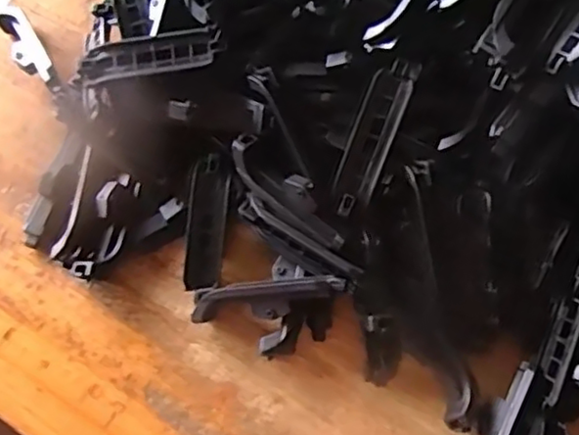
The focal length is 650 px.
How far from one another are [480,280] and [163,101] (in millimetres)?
171

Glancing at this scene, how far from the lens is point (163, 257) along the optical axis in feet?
1.08

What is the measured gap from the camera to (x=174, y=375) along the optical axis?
312 mm

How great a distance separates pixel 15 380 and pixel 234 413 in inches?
4.22

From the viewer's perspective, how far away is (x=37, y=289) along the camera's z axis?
331 millimetres

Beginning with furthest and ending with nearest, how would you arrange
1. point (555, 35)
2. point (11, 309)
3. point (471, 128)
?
point (11, 309) > point (471, 128) > point (555, 35)

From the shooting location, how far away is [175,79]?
0.31 m

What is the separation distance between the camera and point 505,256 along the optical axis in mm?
296

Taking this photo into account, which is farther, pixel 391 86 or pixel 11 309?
pixel 11 309

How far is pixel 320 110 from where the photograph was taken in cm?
30.9

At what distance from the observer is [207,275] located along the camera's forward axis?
0.32 m

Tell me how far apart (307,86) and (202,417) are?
163 mm

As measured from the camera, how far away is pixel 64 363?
0.32m

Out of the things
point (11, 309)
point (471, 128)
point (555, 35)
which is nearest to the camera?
point (555, 35)

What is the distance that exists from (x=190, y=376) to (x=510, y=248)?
6.37 inches

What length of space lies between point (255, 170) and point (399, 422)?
5.34 inches

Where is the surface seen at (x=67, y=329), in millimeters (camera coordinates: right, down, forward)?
(-109, 55, 322)

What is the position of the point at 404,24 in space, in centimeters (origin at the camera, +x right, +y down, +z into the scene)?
(5.0, -8.4, 28.3)

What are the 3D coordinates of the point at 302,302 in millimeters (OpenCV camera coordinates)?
(6, 38, 292)

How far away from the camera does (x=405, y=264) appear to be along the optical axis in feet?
1.00

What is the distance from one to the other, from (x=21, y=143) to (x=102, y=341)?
0.12 metres

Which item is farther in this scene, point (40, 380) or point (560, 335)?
point (40, 380)

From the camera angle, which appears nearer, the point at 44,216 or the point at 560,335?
the point at 560,335
